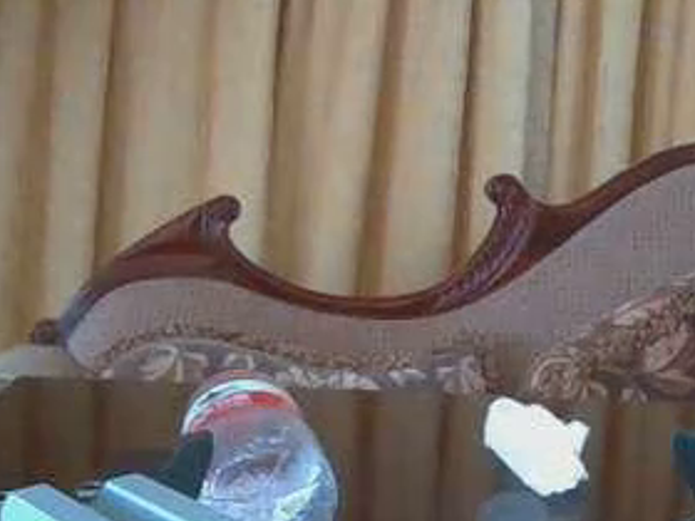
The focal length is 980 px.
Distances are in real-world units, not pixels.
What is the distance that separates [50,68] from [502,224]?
1.175 metres

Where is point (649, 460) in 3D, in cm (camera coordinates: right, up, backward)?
(19.1, -12.6, -61.3)

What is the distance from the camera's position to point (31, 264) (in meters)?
2.439

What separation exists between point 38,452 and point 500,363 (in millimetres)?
1344

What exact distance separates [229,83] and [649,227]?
3.527ft

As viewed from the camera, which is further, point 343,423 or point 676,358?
point 676,358

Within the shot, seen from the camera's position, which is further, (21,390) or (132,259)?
(132,259)

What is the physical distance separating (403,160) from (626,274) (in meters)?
0.753

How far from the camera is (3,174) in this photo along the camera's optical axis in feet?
7.876

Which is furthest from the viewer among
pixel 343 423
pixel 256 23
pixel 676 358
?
pixel 256 23

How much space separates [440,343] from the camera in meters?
1.846

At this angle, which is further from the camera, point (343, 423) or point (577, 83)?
point (577, 83)

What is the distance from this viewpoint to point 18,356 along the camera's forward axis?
1.815 m

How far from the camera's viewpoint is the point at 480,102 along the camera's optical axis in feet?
8.104

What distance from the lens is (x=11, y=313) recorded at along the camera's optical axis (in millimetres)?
2448

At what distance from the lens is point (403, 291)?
8.188 feet

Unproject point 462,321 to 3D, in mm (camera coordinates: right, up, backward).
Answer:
(231, -119, -1934)

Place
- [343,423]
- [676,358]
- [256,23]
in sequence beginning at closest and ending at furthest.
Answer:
1. [343,423]
2. [676,358]
3. [256,23]

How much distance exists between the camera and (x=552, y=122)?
252.6cm

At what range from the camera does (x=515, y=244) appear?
1.991 metres

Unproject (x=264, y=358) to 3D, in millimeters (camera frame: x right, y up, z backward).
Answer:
(-141, -169, -1719)

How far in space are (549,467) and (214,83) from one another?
6.558ft

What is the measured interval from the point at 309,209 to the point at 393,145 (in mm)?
270
